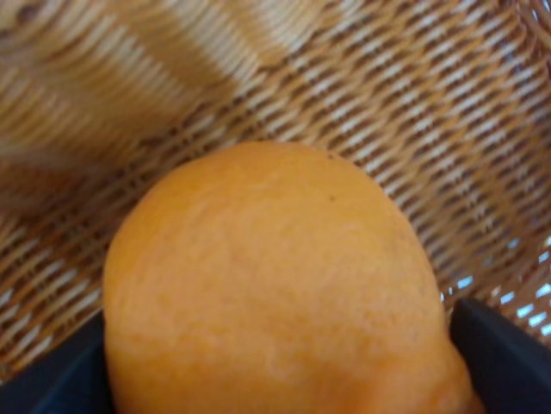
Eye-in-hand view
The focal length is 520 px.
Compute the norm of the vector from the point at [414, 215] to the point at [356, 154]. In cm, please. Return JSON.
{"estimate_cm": 3.1}
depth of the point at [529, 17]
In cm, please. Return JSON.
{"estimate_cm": 18.6}
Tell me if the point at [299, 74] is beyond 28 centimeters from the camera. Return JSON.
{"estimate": false}
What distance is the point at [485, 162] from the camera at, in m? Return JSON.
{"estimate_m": 0.192}
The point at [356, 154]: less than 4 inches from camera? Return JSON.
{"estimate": false}
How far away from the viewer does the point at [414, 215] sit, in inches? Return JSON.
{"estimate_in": 7.6}
